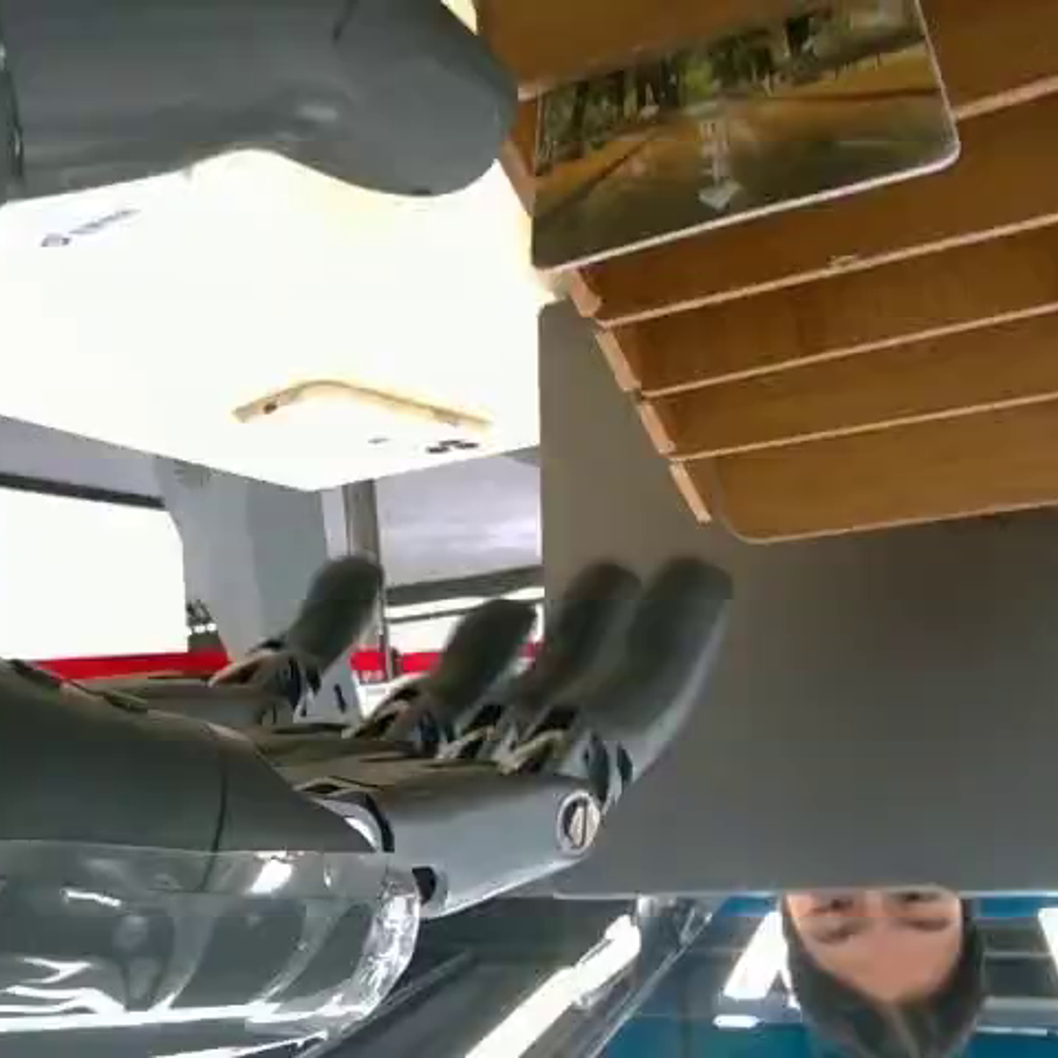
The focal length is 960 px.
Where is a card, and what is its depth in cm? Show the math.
Location: (741, 124)
Endpoints: (535, 175), (936, 69)
Size in the image = sqrt((936 - 535)**2 + (175 - 69)**2) = 415 px
Physical size ~ 5.0 cm
Distance from the camera = focal length * physical size / size in the image = 960 * 5.0 / 415 = 11.6 cm
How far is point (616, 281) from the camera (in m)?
0.175
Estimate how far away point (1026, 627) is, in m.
0.294
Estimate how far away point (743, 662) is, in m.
0.322
